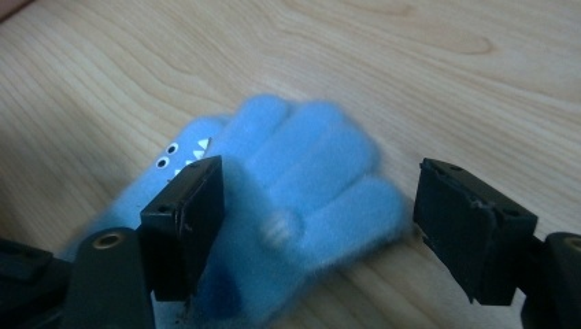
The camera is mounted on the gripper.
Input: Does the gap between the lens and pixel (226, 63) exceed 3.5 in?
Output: Yes
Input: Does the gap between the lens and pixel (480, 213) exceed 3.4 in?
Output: No
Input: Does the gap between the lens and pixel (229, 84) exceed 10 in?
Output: No
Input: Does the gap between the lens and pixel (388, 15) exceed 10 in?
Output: No
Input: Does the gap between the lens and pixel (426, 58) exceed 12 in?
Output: No
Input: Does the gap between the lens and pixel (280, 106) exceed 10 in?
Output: No
